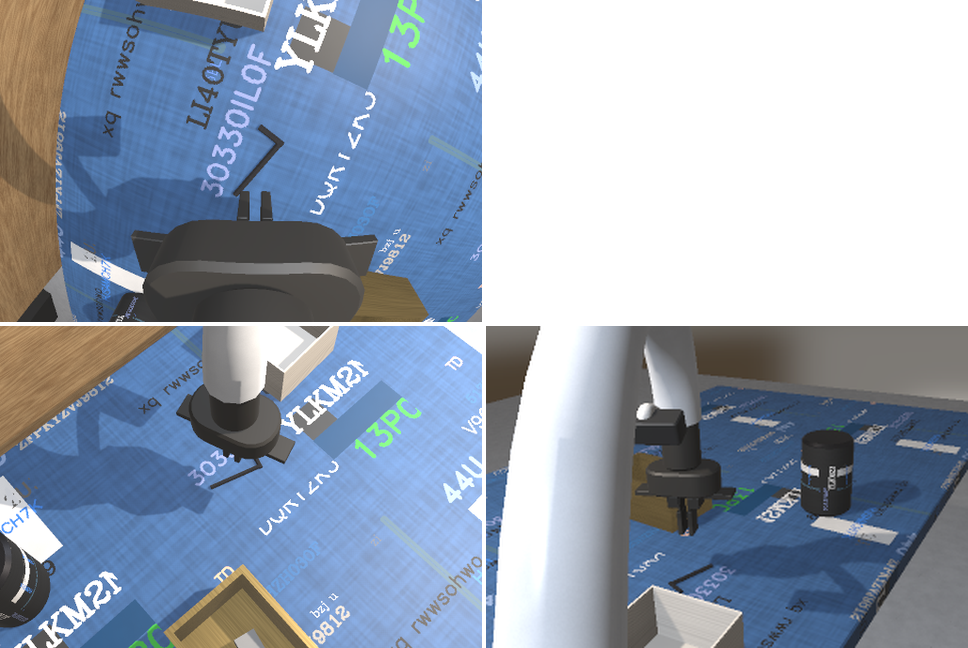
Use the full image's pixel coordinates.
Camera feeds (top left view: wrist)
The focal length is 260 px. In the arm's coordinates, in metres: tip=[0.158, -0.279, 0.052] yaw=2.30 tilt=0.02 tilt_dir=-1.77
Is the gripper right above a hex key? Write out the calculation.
Hex key: pixel (264, 160)
Going straight down, the gripper lands at: (256, 169)
Gap right in the image: about 0.006 m
Gap up in the image: about 0.008 m
Image right, in the arm's axes = (cos(yaw), sin(yaw)) = (cos(2.30), sin(2.30)) = (-0.666, 0.746)
Image up, in the arm's axes = (-sin(yaw), cos(yaw)) = (-0.746, -0.666)
Move = gap right * image right + gap up * image up = 0.006 * (-0.666, 0.746) + 0.008 * (-0.746, -0.666) = (-0.010, -0.001) m
Target = tip + move = (0.158, -0.279) + (-0.010, -0.001) = (0.148, -0.280) m
Distance to move = sqrt((-0.010)^2 + (-0.001)^2) = 0.010 m
Lined up (within 0.02 m)? 0.010 < 0.02, so yes
